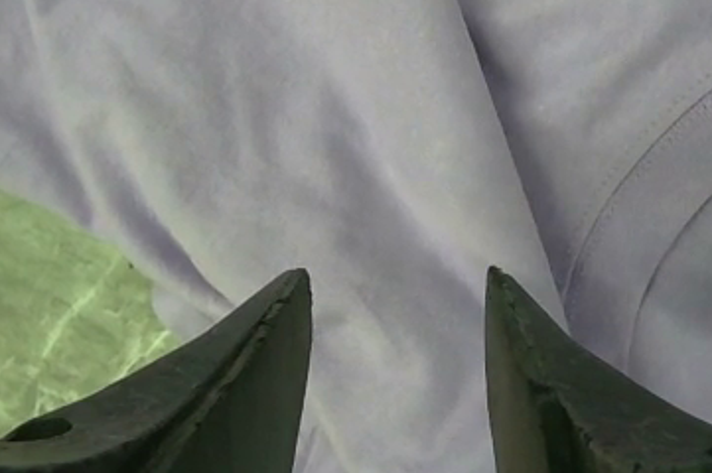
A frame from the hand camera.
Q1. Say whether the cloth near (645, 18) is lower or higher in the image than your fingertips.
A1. higher

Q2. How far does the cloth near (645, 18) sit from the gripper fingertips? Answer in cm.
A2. 10.0 cm

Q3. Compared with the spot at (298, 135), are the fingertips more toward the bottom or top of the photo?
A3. bottom

